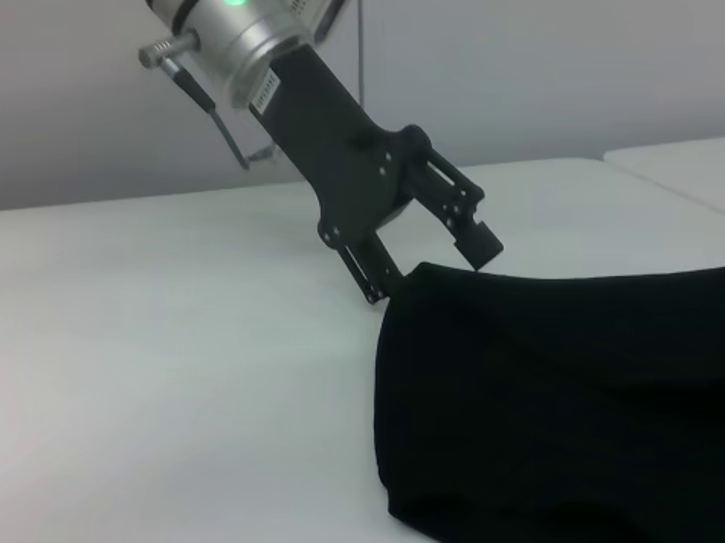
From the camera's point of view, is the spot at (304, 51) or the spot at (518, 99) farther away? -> The spot at (518, 99).
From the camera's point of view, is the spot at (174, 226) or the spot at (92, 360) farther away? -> The spot at (174, 226).
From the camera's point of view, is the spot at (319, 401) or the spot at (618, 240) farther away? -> The spot at (618, 240).
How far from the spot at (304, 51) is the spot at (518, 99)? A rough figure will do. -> 40 cm.
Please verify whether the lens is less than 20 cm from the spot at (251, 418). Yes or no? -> No.
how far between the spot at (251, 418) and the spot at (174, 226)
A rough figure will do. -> 28 cm.
